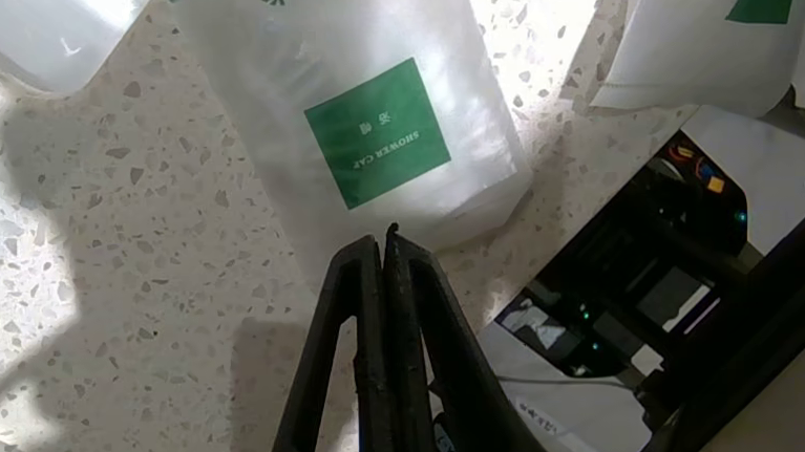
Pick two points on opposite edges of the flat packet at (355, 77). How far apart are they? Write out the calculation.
Actual size ~ 6.4 cm
Edge pixels: (237, 128), (479, 25)
Size in the image = sqrt((479 - 237)**2 + (128 - 25)**2) = 263 px
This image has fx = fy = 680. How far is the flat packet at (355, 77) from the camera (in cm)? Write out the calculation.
Distance from the camera = focal length * actual size / size in the image = 680 * 6.4 / 263 = 16.5 cm
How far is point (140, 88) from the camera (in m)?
0.172
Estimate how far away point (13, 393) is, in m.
0.200
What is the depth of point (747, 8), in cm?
15.8
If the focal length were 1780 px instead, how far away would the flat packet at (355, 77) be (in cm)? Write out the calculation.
Distance from the camera = focal length * actual size / size in the image = 1780 * 6.4 / 263 = 43.3 cm
